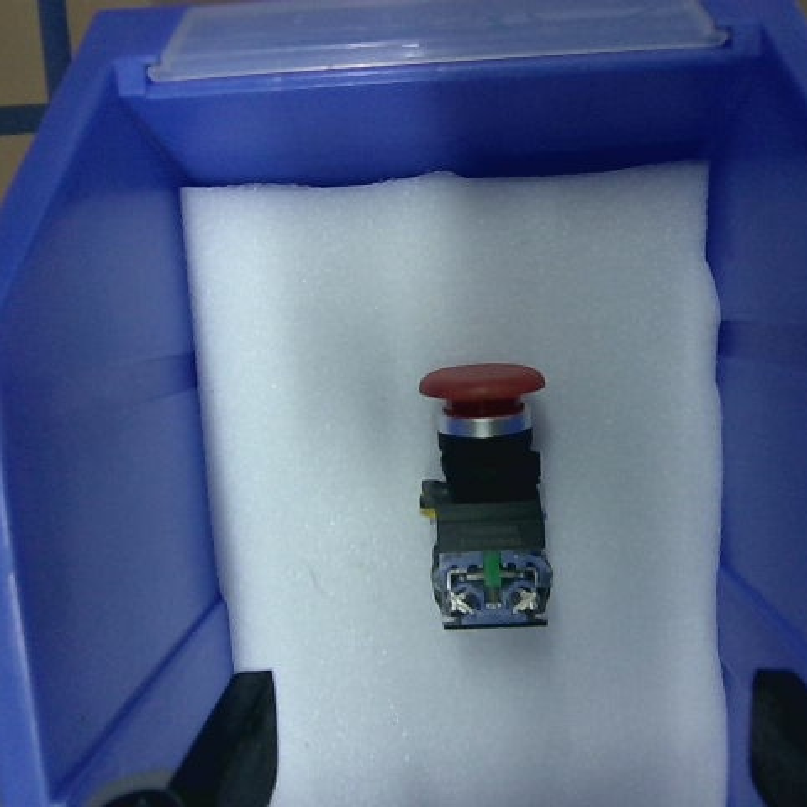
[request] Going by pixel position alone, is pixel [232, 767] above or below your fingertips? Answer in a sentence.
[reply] Pixel [232, 767] appears below the fingertips in the photo.
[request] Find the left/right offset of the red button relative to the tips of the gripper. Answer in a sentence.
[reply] That's 4 mm left.
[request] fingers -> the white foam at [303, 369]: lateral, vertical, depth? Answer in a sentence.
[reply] Move 64 mm left, 59 mm up and 103 mm forward.
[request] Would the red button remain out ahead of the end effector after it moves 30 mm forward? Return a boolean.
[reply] True
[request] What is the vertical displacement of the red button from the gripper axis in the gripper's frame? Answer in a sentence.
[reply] Moving 25 mm up aligns it.
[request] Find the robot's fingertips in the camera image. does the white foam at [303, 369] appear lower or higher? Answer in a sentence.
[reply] The white foam at [303, 369] is higher in the camera image.
